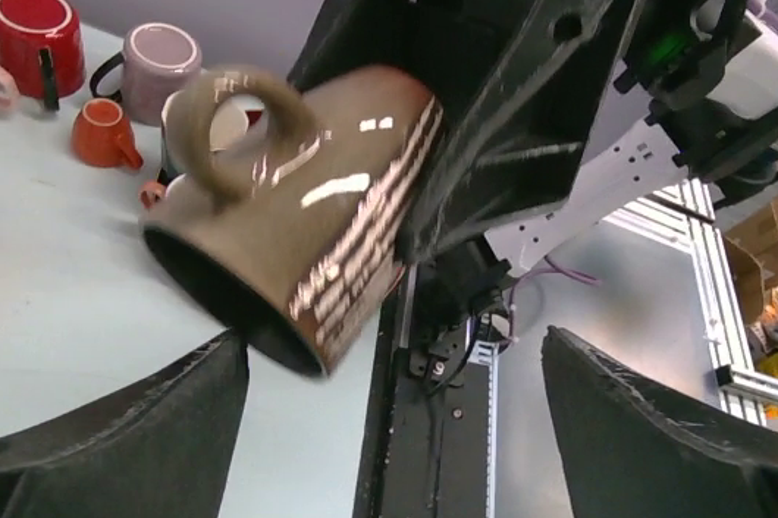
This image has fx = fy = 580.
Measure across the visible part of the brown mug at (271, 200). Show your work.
Actual size ≈ 5.7 cm
Edges: (185, 177), (395, 234)
Apparent size = √((395 − 185)² + (234 − 177)²) = 218 px
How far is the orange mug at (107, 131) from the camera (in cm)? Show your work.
Actual size ≈ 7.0 cm
Edges: (107, 100), (107, 166)
Apparent size = 166 − 100 = 66 px
Distance = focal length × actual size ÷ apparent size = 580 × 7.0 ÷ 66 = 61.5 cm
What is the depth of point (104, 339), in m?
0.547
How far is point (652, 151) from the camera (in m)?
0.519
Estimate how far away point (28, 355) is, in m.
0.515
